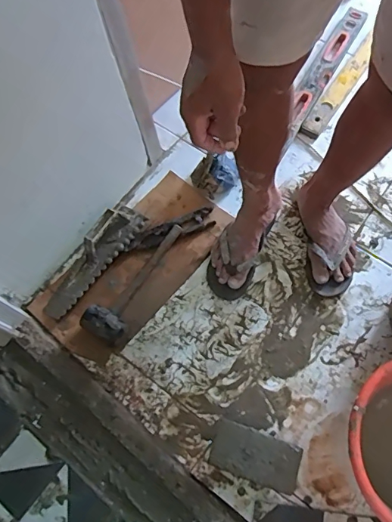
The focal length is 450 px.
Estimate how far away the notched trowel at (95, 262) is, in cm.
98.5
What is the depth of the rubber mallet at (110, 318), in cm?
96.4
